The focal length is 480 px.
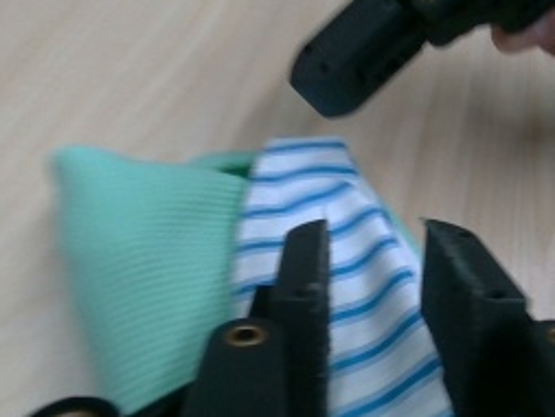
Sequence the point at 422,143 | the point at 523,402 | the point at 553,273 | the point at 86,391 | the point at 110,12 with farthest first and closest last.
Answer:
the point at 110,12 → the point at 422,143 → the point at 553,273 → the point at 86,391 → the point at 523,402

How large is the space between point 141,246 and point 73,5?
0.173m

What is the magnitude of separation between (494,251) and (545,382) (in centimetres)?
15.3

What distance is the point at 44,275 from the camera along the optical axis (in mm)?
179

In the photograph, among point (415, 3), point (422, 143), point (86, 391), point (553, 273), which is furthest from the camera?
point (422, 143)

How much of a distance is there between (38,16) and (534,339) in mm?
274

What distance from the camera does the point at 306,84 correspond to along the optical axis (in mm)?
150

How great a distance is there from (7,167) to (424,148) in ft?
0.597

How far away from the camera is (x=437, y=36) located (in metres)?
0.142

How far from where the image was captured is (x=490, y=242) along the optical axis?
0.662 feet

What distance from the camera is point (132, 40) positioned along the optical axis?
0.836 feet

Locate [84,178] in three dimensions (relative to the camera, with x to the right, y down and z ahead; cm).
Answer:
(-6.3, -0.9, 16.6)

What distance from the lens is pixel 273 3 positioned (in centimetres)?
28.4

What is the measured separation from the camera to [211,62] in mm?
252

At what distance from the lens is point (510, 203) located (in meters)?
0.215

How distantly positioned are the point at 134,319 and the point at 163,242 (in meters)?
0.028

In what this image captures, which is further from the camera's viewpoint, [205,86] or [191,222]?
[205,86]

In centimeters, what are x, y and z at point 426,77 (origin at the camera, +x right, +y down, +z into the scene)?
(8.3, -7.3, 26.0)

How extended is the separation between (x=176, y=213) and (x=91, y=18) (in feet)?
0.505

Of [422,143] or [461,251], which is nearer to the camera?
[461,251]

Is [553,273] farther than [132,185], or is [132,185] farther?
[553,273]

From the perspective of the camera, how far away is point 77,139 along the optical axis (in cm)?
21.6

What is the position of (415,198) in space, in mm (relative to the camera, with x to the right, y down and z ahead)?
(63, -5, 213)
